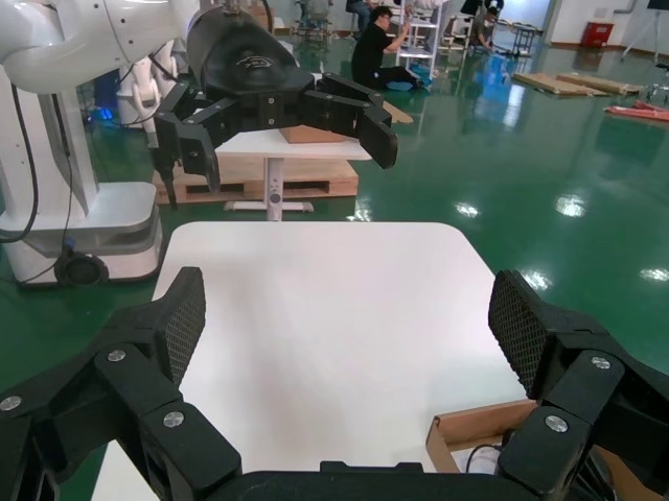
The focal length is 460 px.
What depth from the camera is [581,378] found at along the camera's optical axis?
9.9cm

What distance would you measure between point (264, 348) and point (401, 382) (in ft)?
0.66

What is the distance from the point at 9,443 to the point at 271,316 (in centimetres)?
63.7

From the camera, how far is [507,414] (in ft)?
1.72

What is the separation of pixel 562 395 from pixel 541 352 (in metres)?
0.03

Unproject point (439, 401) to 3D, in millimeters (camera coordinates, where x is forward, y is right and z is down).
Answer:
(589, 135, 195)

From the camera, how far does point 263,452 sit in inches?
20.48

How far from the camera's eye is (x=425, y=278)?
80.6 cm

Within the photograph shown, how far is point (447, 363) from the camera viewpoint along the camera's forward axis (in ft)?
2.12

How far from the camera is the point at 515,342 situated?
0.14m

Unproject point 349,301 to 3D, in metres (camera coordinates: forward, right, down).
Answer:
(0.750, 0.024, 0.083)

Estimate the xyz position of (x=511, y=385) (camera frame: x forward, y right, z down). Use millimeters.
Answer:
(615, 238, 182)

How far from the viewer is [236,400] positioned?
579 mm

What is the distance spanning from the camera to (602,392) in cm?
9.5

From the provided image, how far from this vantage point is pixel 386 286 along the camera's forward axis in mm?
785

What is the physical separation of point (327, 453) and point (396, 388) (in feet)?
0.43

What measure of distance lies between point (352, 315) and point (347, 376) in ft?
0.41
